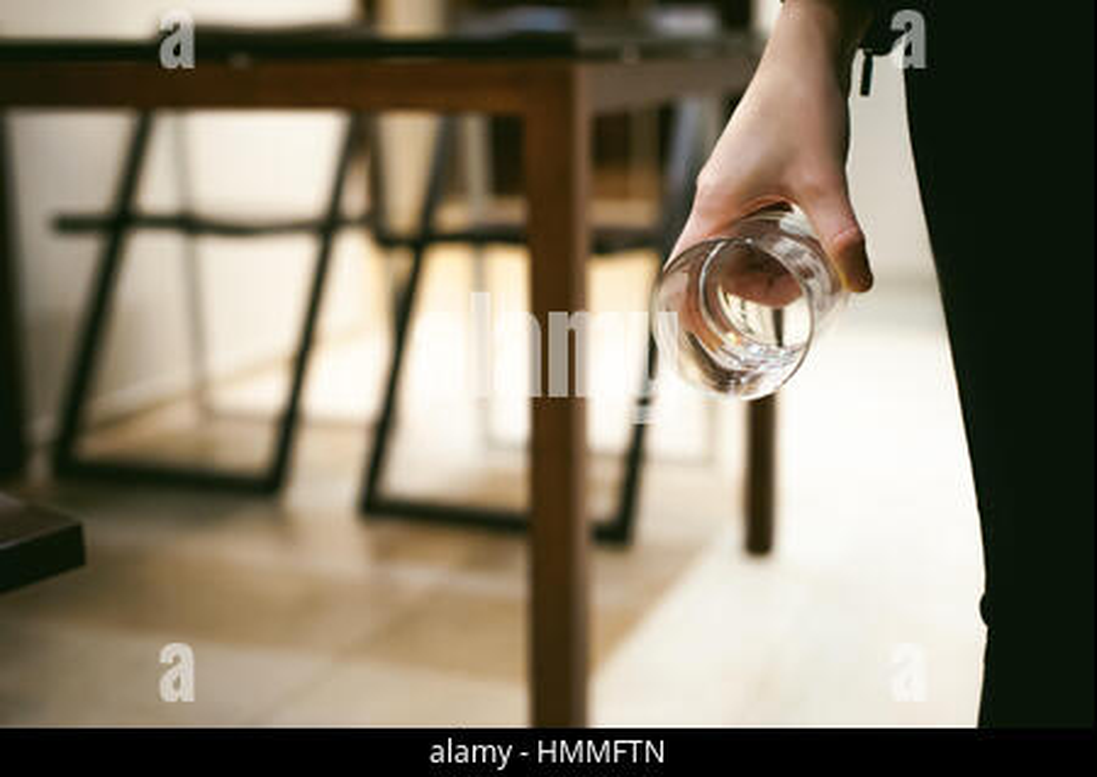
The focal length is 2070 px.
Input: Tell me how much more distant the spot at pixel (652, 580) is than the clear glass tumbler at pixel (747, 305).
Output: 1.25 m
Input: Camera-to-chair leg at pixel (669, 237) range?
Output: 2.62 m
Input: The spot at pixel (386, 532) is less than 6.4 m from camera, true? Reply YES or NO.
Output: YES
